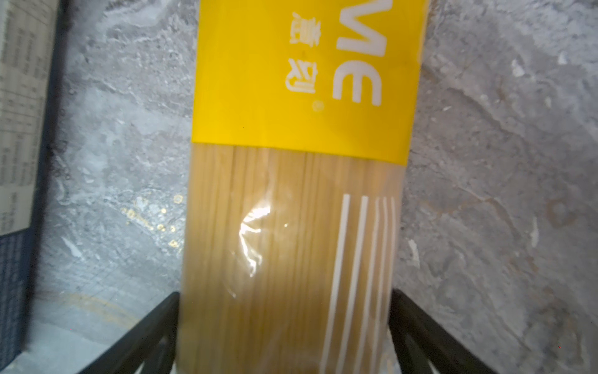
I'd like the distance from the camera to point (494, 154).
3.6 inches
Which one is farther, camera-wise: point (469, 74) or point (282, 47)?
Point (469, 74)
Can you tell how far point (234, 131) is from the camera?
2.5 inches
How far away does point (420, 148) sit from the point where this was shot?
3.6 inches
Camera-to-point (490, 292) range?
3.8 inches
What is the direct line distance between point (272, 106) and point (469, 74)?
3.6 inches
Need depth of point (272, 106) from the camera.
2.4 inches
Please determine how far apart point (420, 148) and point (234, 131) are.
3.2 inches
